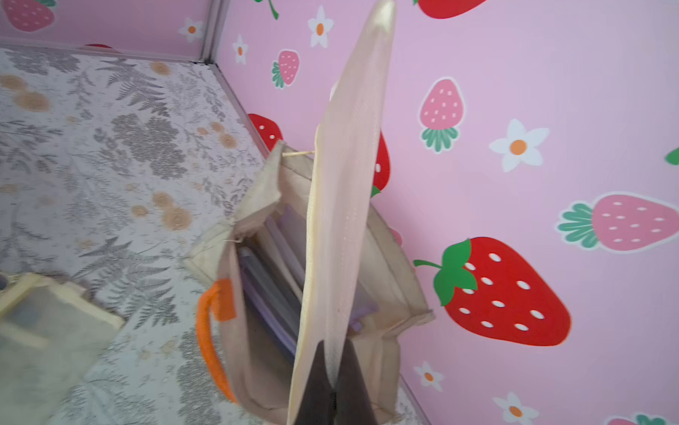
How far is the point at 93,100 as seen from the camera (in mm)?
456

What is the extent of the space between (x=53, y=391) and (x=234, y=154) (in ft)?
1.458

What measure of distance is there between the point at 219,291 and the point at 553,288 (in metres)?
0.433

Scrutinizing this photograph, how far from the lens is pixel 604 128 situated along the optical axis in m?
0.293

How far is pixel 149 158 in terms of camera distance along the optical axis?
467 mm

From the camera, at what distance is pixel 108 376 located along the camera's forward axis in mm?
311

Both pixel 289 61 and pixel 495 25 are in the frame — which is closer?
pixel 495 25

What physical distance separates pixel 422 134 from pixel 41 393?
1.908ft

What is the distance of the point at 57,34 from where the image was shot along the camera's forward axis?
48.5 cm

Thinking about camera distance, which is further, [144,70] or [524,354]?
[144,70]

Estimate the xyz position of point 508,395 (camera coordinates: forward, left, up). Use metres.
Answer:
(0.446, -0.291, -0.294)

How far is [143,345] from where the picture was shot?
1.125 ft

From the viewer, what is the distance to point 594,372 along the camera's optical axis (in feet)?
1.184

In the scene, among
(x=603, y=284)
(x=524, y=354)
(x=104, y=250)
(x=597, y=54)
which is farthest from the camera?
(x=524, y=354)

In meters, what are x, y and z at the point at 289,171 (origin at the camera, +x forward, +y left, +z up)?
(0.353, 0.071, 0.053)

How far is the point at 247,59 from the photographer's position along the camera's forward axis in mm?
629

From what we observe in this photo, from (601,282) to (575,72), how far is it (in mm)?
242

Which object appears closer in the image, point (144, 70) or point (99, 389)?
point (99, 389)

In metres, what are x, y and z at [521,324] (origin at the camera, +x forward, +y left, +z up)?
(0.403, -0.283, -0.162)

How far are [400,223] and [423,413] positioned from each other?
1.310ft

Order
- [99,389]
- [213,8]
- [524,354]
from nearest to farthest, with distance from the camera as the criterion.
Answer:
[99,389] → [524,354] → [213,8]

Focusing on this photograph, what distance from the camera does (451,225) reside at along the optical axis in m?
0.429

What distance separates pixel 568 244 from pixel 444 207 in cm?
16.1
